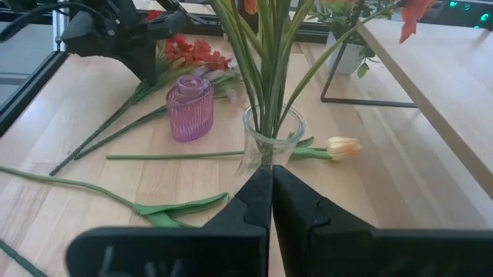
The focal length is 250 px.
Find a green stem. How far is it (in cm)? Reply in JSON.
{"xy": [29, 176], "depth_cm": 28.1}
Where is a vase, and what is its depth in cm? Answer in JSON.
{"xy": [351, 60], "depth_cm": 46.7}
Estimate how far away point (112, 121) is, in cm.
35.3
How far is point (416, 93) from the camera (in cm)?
23.0
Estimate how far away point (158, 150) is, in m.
0.33
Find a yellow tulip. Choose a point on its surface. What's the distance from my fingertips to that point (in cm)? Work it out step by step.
Where the fingertips would meet: at (269, 179), depth ≈ 10.9 cm
Yellow tulip: at (344, 147), depth ≈ 33.1 cm
Ahead = object depth - fingertip depth = 33.1 - 10.9 = 22.2 cm
Right of the fingertips ≈ 12.1 cm
Down from the fingertips ≈ -0.5 cm
Straight-line distance = √(ahead² + right² + down²) = √(22.2² + 12.1² + (-0.5)²) = 25.3 cm
